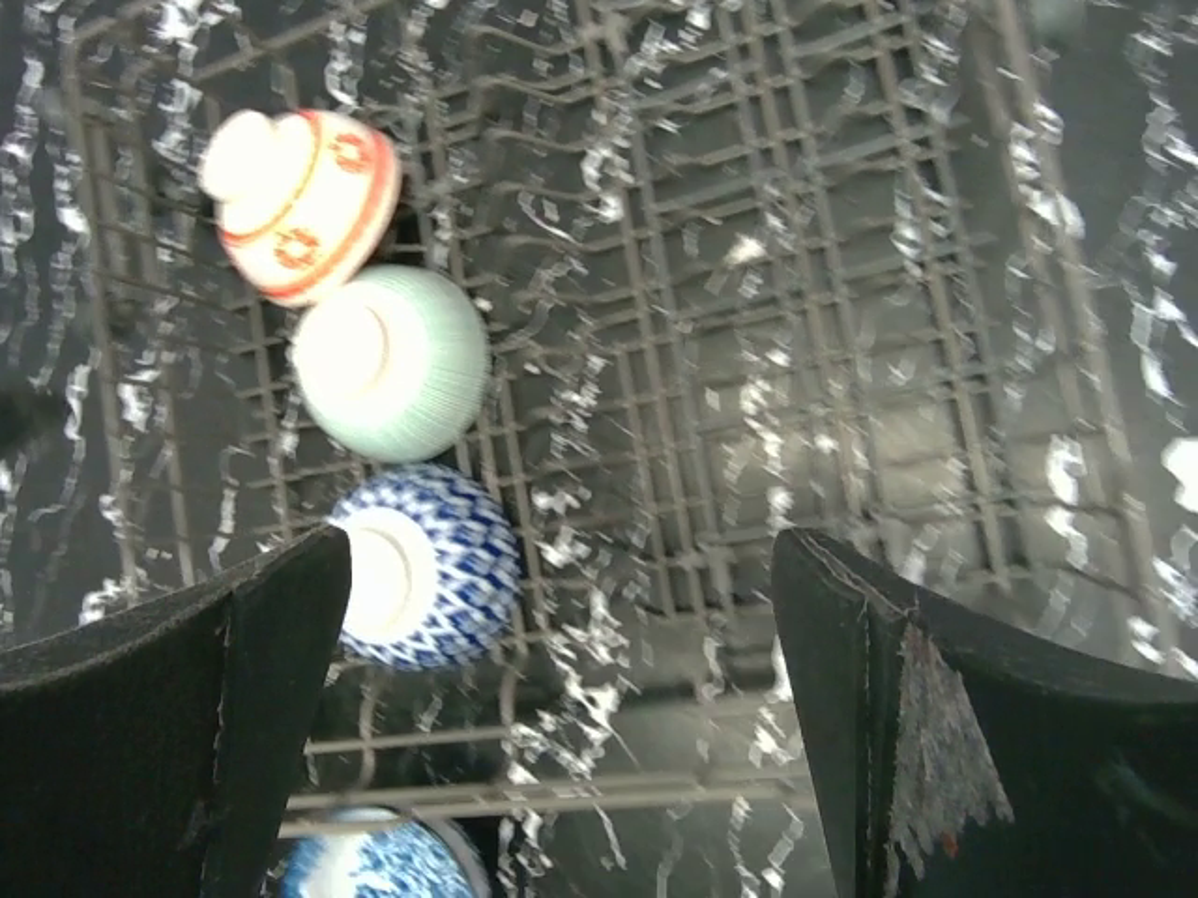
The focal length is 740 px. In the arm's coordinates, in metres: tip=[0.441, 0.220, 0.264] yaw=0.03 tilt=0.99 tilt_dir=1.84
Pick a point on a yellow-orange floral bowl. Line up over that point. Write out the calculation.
Yellow-orange floral bowl: pixel (302, 182)
Spot straight below the gripper: (725, 518)
Offset right in the image ≈ -0.196 m
Offset up in the image ≈ 0.167 m
Image right, in the arm's axes = (cos(yaw), sin(yaw)) = (cos(0.03), sin(0.03)) = (1.000, 0.030)
Image up, in the arm's axes = (-sin(yaw), cos(yaw)) = (-0.030, 1.000)
Move = offset right × image right + offset up × image up = -0.196 × (1.000, 0.030) + 0.167 × (-0.030, 1.000) = (-0.201, 0.161) m
Target = tip + move = (0.441, 0.220) + (-0.201, 0.161) = (0.240, 0.381) m
Distance to move = √((-0.201)² + 0.161²) = 0.258 m
Lined up before the move (within 0.02 m)? 0.258 ≥ 0.02, so no
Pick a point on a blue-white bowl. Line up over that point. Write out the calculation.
Blue-white bowl: pixel (435, 550)
Spot straight below the gripper: (725, 518)
Offset right in the image ≈ -0.135 m
Offset up in the image ≈ -0.016 m
Image right, in the arm's axes = (cos(yaw), sin(yaw)) = (cos(0.03), sin(0.03)) = (1.000, 0.030)
Image up, in the arm's axes = (-sin(yaw), cos(yaw)) = (-0.030, 1.000)
Move = offset right × image right + offset up × image up = -0.135 × (1.000, 0.030) + (-0.016) × (-0.030, 1.000) = (-0.135, -0.020) m
Target = tip + move = (0.441, 0.220) + (-0.135, -0.020) = (0.306, 0.200) m
Distance to move = √((-0.135)² + (-0.020)²) = 0.136 m
Lined up before the move (within 0.02 m)? 0.136 ≥ 0.02, so no
